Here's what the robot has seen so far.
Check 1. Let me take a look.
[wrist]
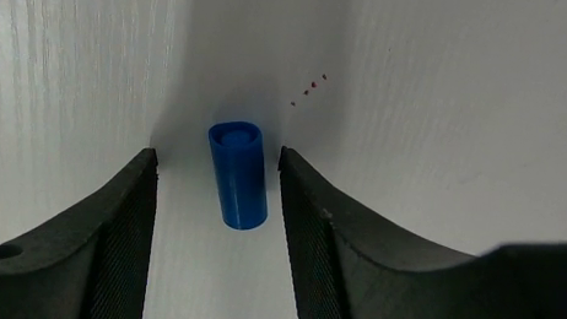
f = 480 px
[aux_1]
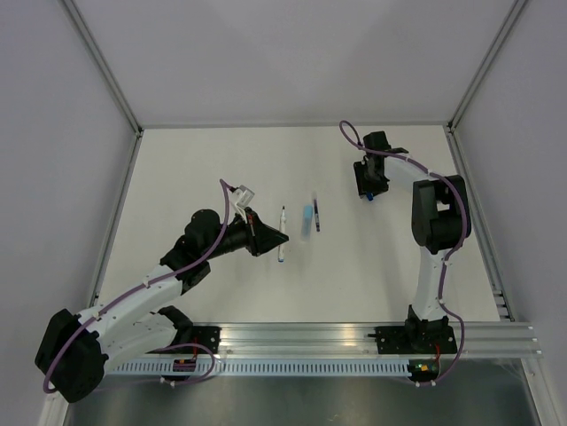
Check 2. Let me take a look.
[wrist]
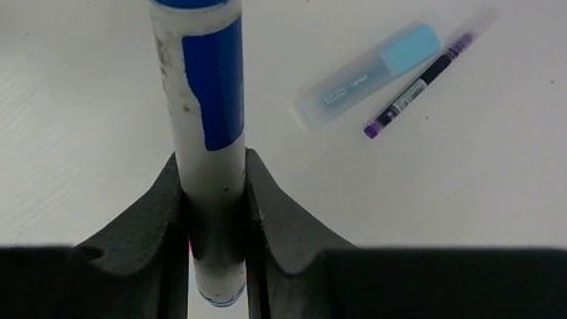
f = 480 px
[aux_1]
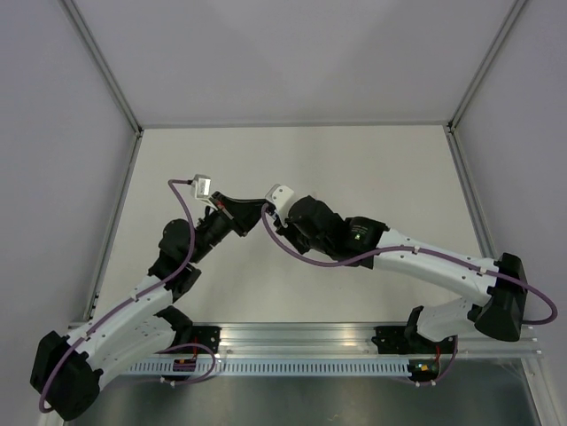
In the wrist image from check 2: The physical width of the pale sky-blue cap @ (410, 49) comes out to 0.023 metres.
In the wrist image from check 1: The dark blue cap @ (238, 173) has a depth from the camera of 0.142 metres.
